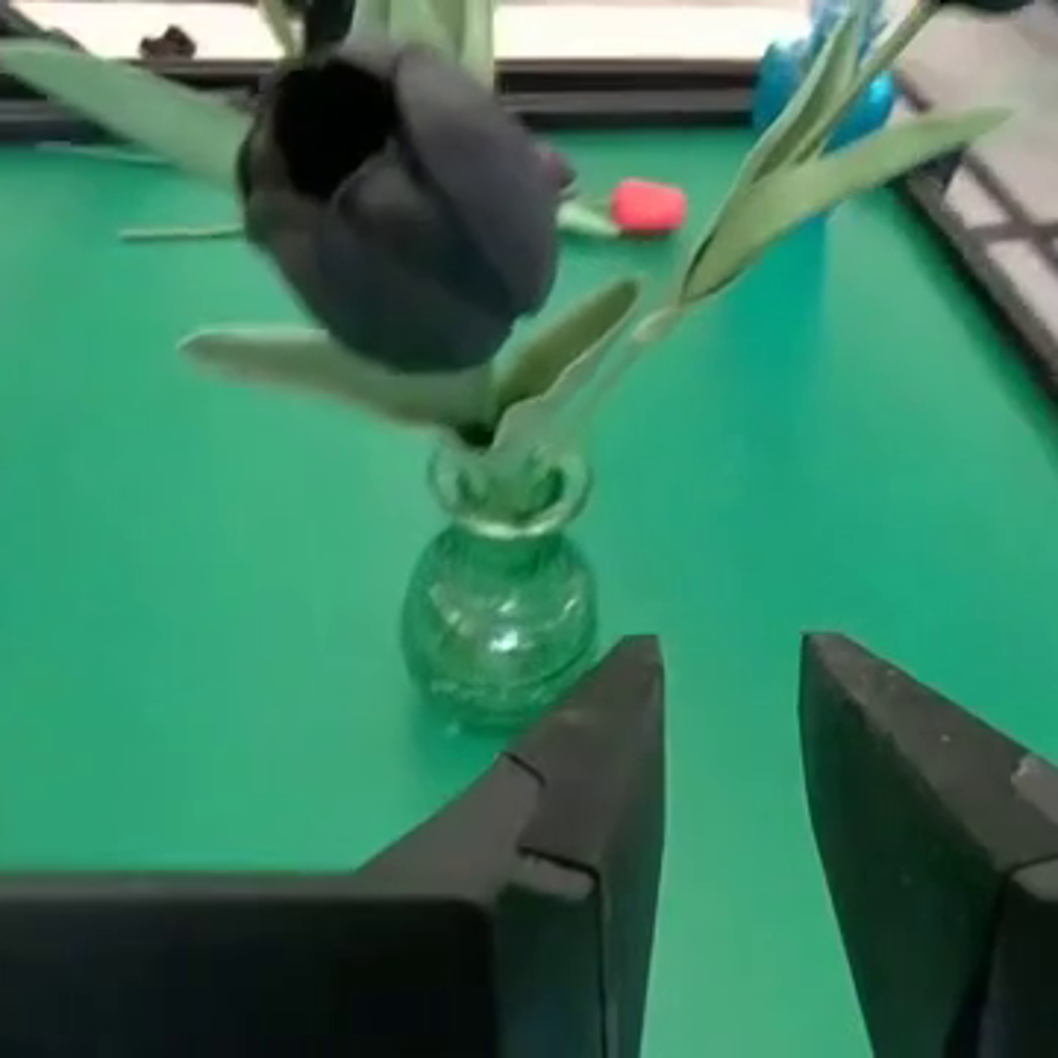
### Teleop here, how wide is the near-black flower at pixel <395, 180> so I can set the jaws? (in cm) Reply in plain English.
That'd be about 3.5 cm.

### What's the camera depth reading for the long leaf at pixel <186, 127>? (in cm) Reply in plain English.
Depth: 19.1 cm.

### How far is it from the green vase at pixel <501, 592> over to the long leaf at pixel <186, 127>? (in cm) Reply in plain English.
Somewhere around 17.2 cm.

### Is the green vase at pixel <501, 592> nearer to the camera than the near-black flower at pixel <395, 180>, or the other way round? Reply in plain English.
The near-black flower is nearer.

